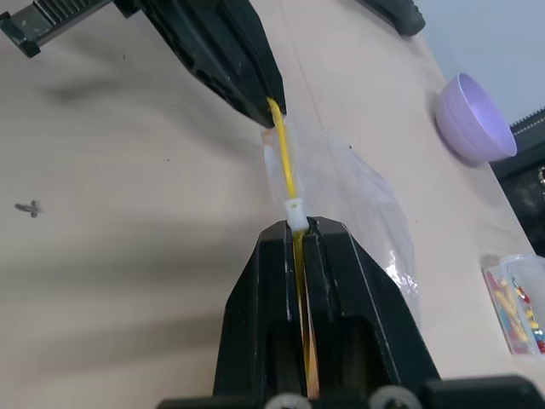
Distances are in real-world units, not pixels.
Point (325, 127) and point (217, 54) are 7 inches apart.
Point (183, 213) and point (496, 365) are 12 inches apart.
Point (143, 97) and point (510, 339) are 15 inches apart.
The picture puts point (183, 213) at a depth of 7 inches.
Between point (217, 54) and point (496, 365), the more distant from the lens is point (496, 365).
